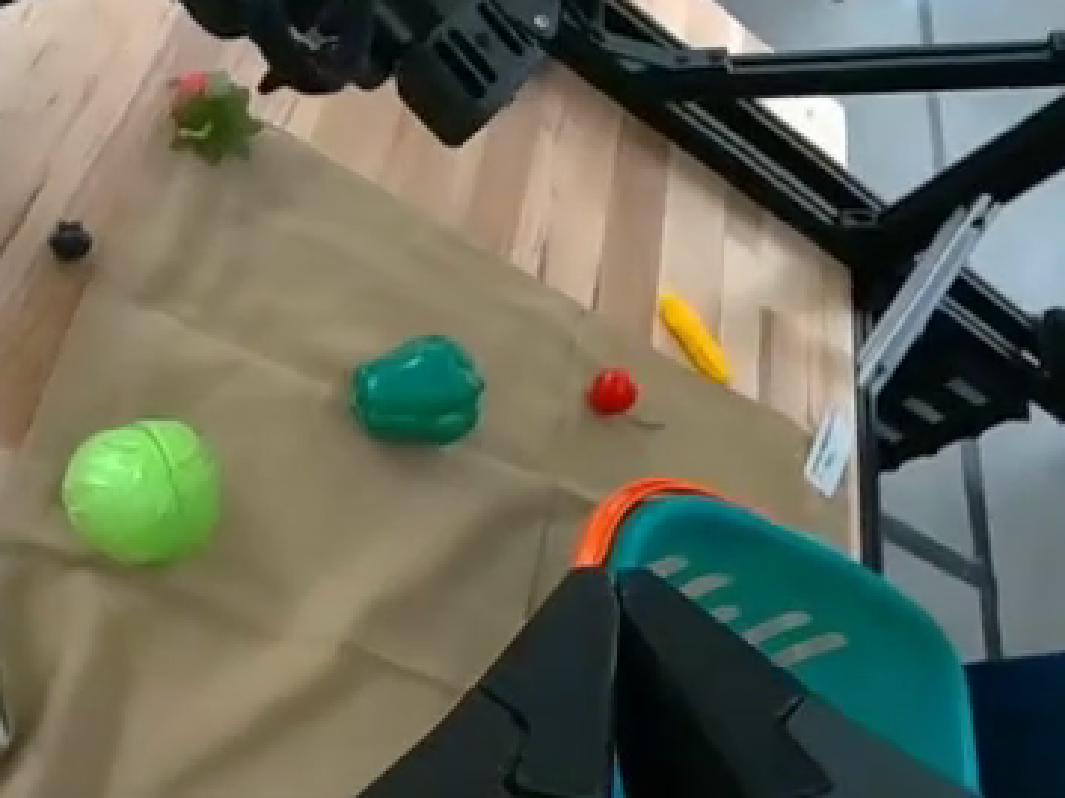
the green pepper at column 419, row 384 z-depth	40.6 centimetres
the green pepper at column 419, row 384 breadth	5.4 centimetres
